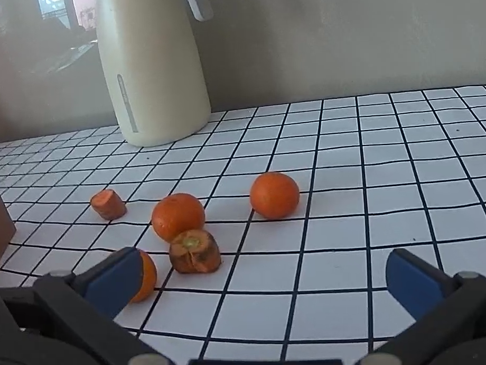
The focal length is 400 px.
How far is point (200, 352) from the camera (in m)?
0.206
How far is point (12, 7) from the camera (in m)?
0.603
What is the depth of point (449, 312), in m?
0.071
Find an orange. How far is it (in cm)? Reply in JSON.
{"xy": [274, 194], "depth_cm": 30.2}
